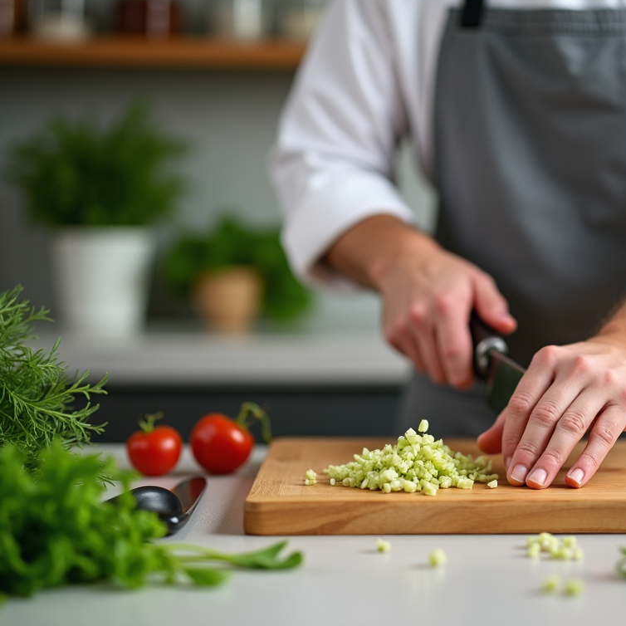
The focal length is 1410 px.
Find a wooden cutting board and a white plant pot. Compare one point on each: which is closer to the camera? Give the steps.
Wooden cutting board: at (504, 506), depth: about 88.5 cm
White plant pot: at (103, 279), depth: about 196.8 cm
Compare the depths: 88.5 < 196.8
Answer: wooden cutting board
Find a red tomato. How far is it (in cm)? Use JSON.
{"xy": [225, 439], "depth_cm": 106.0}
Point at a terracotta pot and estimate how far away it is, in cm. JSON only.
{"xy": [228, 299], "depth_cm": 199.2}
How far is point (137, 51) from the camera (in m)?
2.009
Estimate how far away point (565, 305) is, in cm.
125.6
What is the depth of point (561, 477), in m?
0.951
